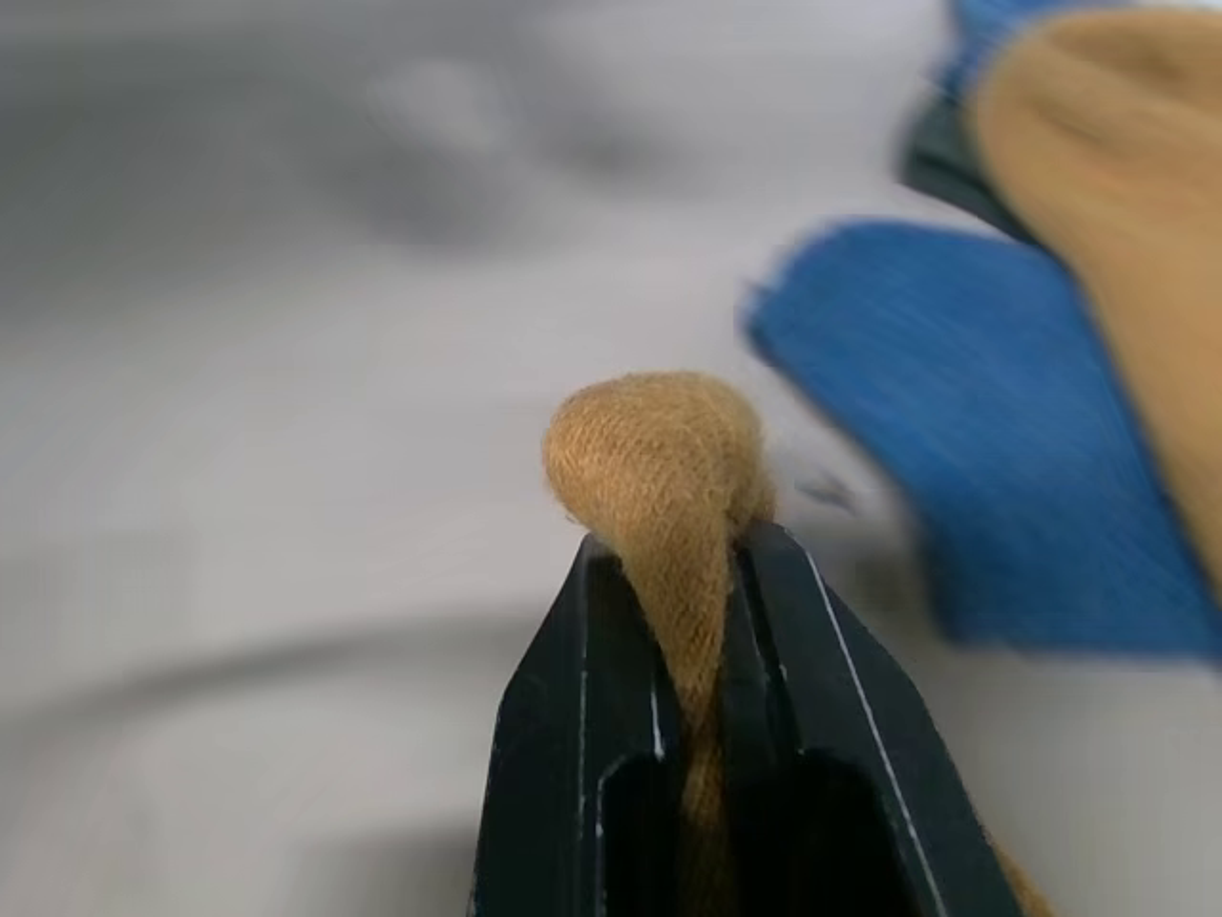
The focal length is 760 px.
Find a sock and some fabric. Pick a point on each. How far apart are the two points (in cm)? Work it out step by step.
Sock: at (948, 344), depth ≈ 13.3 cm
Fabric: at (1100, 109), depth ≈ 14.7 cm
Difference in the image plane ≈ 6.1 cm
Depth difference = 14.7 − 13.3 = 1.4 cm
Distance = √(difference in the image plane² + depth difference²) = √(6.1² + 1.4²) = 6.3 cm
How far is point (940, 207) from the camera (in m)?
0.171
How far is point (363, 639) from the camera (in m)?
0.112
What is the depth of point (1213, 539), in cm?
11.4
